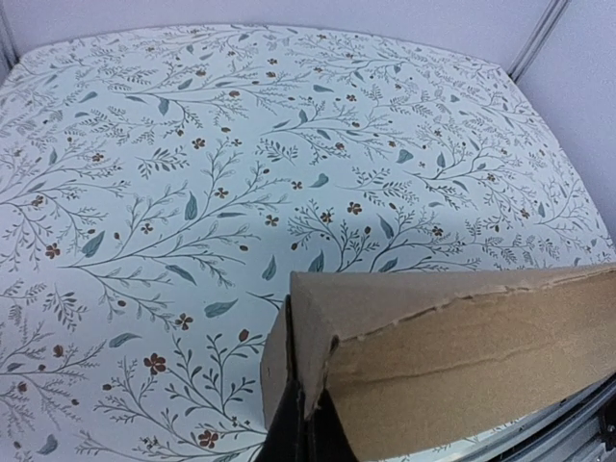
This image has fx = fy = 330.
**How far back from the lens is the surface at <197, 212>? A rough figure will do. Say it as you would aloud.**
Three hundred twenty-four millimetres

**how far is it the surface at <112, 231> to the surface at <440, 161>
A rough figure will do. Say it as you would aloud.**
Four hundred nineteen millimetres

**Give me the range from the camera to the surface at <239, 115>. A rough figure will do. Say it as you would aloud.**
Four hundred four millimetres

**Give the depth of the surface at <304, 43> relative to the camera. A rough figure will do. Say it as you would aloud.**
Five hundred twenty-six millimetres

